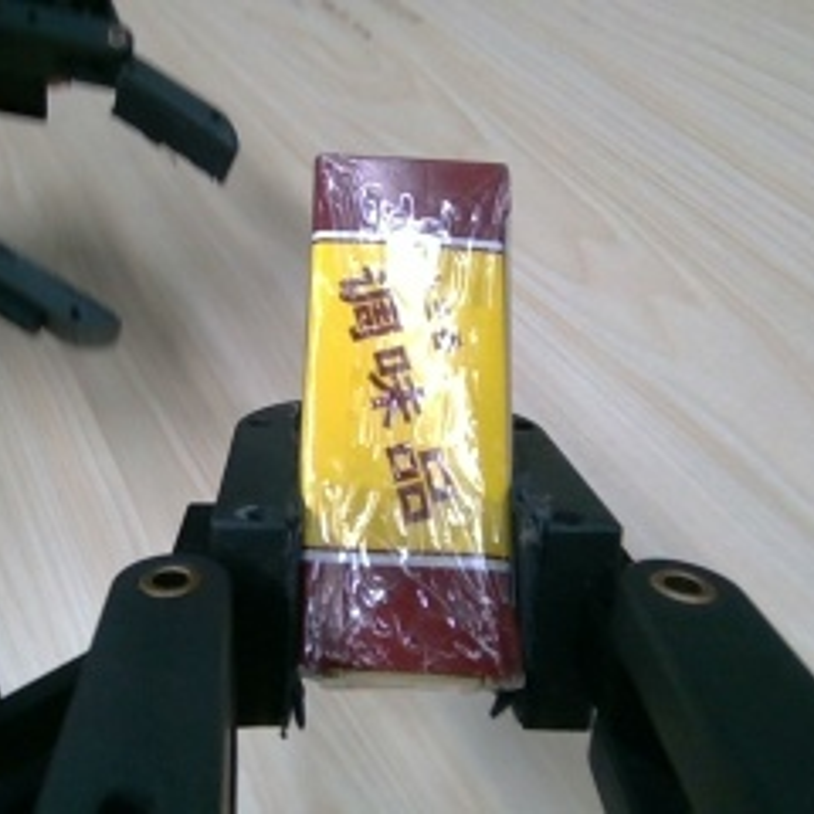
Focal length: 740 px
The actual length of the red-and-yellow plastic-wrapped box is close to 62mm.
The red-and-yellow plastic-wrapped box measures 24mm across.
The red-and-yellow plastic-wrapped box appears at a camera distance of 85mm.
